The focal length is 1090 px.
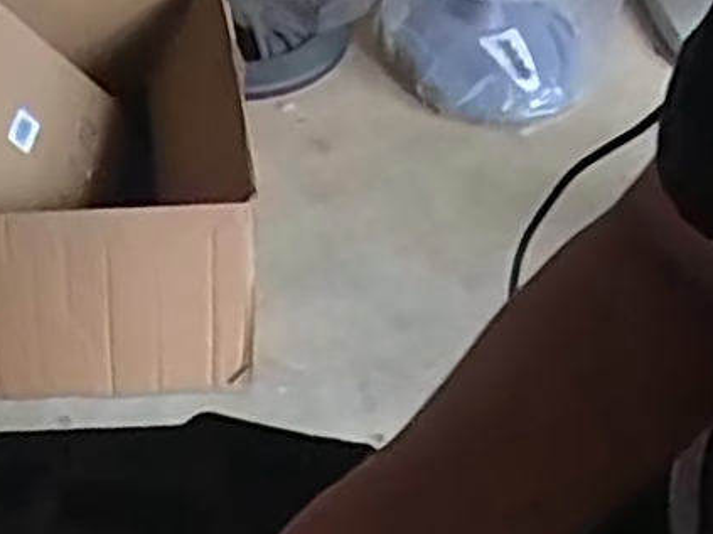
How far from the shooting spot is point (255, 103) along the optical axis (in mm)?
1529

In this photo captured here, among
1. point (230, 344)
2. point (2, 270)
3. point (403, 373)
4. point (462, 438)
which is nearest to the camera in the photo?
point (462, 438)

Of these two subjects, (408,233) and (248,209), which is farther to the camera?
(408,233)

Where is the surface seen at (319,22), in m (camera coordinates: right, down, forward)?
(-0.052, -0.345, 1.538)

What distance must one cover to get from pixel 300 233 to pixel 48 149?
367 millimetres

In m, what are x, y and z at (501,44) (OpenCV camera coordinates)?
(0.201, -0.313, 1.563)

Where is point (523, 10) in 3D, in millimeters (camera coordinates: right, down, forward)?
(220, -342, 1484)

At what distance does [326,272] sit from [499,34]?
0.460m

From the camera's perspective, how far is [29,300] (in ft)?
3.325

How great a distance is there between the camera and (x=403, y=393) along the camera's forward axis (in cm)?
128.4

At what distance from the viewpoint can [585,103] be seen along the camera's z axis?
1541 mm

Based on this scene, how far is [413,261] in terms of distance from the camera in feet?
4.641

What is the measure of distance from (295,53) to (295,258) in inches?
13.76

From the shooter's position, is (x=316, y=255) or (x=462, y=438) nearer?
(x=462, y=438)

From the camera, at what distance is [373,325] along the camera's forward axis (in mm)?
1308

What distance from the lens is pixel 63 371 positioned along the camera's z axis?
1.051 m

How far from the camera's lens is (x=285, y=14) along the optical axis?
5.116 ft

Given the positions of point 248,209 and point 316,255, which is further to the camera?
point 316,255

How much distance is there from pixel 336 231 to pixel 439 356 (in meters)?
0.218

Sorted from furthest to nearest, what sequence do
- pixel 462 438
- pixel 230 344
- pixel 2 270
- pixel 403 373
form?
pixel 403 373, pixel 230 344, pixel 2 270, pixel 462 438

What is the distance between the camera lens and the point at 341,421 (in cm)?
122.7

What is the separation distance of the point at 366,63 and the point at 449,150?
191 mm

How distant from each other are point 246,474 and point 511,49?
1.125m
